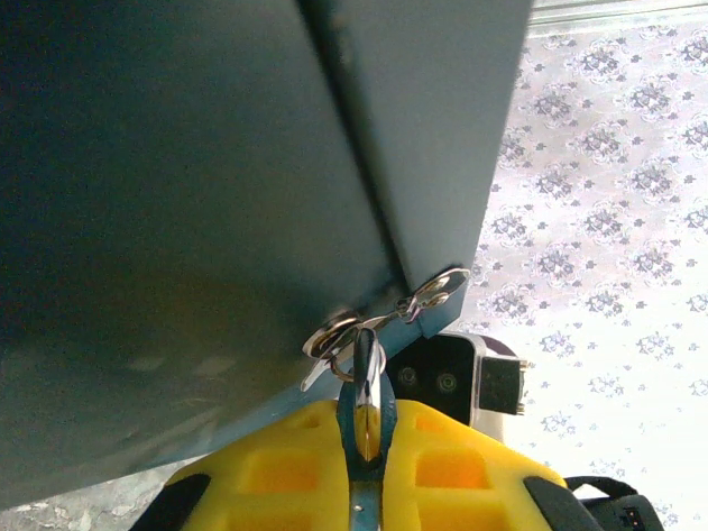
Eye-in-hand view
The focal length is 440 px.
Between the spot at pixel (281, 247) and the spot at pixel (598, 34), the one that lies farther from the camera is the spot at pixel (598, 34).
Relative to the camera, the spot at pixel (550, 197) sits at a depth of 63.8 cm.
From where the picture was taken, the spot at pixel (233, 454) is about 7.0 cm away.
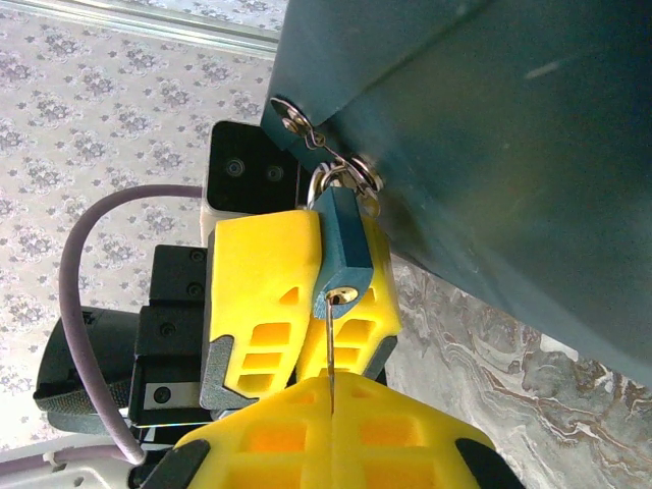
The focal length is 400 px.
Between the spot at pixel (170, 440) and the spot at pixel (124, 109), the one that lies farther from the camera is the spot at pixel (124, 109).
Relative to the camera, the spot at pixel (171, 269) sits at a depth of 15.6 cm.
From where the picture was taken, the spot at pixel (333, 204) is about 9.3 cm away.
